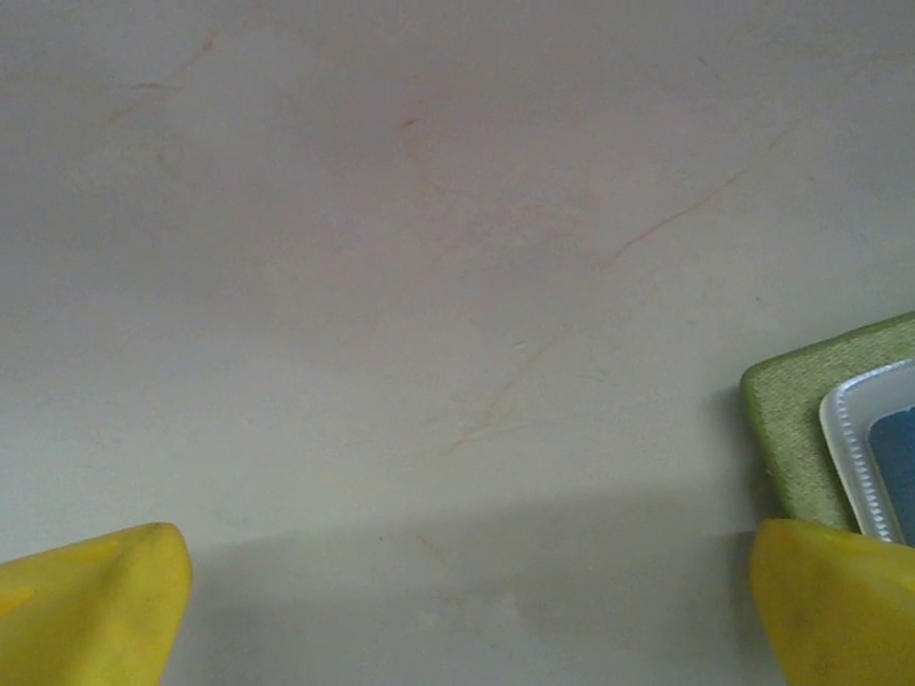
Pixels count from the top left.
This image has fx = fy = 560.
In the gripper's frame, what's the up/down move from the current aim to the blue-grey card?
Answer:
The up/down offset of the blue-grey card from the tool axis, in the tool frame, is 1.7 centimeters up.
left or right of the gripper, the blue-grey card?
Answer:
In the photo, the blue-grey card is found to the right of the gripper.
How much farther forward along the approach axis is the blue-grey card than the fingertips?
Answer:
Projected onto the approach axis, the distance from the fingertips to the blue-grey card comes to 0.8 centimeters.
